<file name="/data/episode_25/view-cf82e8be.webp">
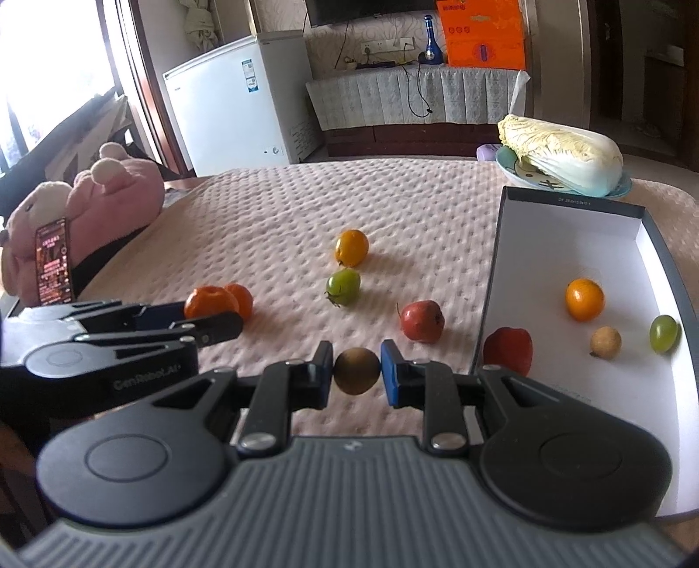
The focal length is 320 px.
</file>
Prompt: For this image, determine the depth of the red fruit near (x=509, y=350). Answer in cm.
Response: 17.6 cm

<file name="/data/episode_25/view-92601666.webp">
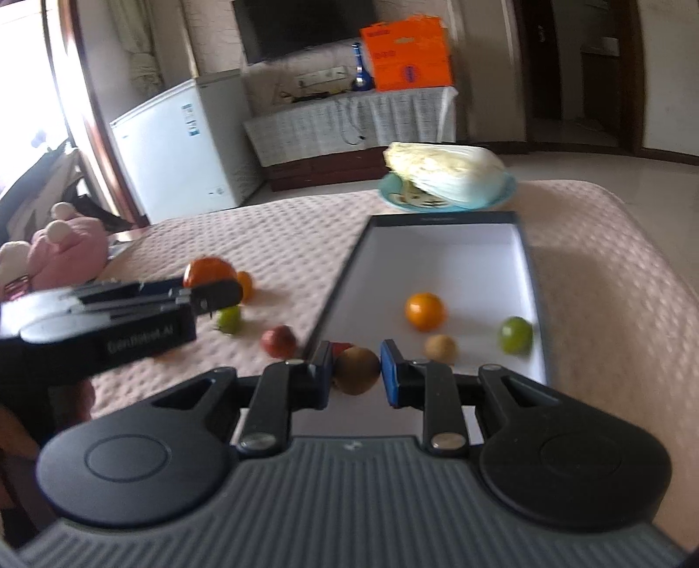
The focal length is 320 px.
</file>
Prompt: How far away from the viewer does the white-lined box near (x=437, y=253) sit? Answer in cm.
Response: 35.6 cm

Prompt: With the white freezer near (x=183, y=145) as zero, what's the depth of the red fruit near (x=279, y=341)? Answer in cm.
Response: -138.2 cm

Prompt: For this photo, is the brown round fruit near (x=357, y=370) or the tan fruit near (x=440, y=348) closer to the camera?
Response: the brown round fruit

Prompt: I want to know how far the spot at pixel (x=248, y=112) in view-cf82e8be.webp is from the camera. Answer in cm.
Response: 166.1 cm

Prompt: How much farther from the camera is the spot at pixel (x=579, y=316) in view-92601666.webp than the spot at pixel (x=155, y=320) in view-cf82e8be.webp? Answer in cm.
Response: 4.4 cm

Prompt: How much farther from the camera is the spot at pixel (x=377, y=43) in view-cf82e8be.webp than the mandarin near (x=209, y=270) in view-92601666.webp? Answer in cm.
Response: 152.7 cm

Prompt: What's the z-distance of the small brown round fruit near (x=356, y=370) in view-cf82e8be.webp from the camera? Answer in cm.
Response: 12.2 cm

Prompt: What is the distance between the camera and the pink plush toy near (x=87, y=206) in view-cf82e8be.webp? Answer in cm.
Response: 40.3 cm

